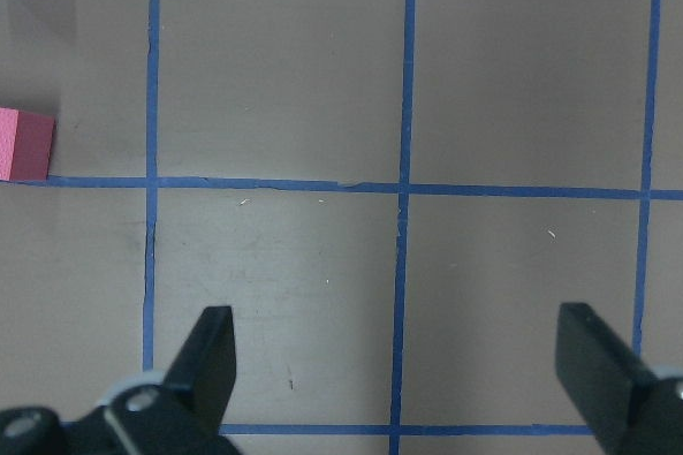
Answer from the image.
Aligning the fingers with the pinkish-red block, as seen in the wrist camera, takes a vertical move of 2 cm up.
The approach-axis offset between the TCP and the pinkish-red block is 29 cm.
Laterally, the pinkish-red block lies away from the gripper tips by 30 cm to the left.
